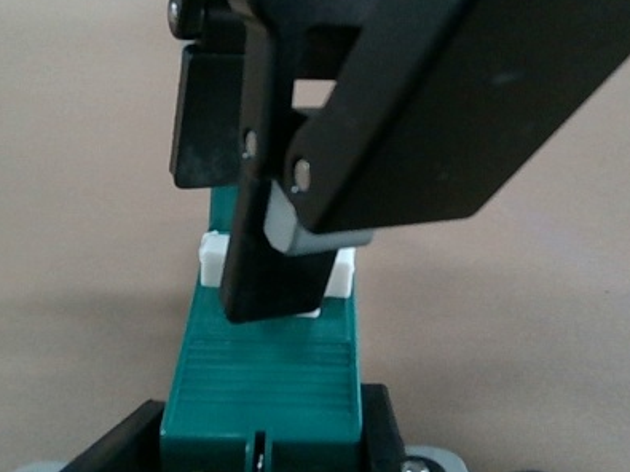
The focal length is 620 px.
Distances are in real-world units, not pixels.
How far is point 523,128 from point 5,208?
21.1cm

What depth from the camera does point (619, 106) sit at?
323 mm

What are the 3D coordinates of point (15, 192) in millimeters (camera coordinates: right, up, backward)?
(-122, 18, -248)

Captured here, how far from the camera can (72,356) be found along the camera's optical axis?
180mm

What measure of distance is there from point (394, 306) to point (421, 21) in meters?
0.134

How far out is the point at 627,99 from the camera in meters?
0.329

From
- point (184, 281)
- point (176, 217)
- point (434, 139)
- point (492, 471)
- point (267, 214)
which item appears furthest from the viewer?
point (176, 217)

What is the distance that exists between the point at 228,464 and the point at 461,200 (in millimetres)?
72

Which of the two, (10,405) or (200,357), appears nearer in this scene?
(200,357)

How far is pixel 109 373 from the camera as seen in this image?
0.575 ft

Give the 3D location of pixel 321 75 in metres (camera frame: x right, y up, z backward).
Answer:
(0.001, 0.035, -0.131)

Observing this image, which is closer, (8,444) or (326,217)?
(326,217)

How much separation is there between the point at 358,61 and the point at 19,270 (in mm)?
166

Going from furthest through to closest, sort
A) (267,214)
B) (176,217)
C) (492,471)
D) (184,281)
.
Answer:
1. (176,217)
2. (184,281)
3. (492,471)
4. (267,214)

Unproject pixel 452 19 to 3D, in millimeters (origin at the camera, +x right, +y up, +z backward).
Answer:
(16, 26, -72)

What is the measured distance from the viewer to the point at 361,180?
0.307ft

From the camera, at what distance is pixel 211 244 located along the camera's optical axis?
0.156 m

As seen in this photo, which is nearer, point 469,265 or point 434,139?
point 434,139

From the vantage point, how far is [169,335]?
0.614ft

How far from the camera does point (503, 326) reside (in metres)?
0.193

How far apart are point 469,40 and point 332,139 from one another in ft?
0.093

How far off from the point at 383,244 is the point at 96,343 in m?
0.102

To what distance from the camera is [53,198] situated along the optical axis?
24.4 cm
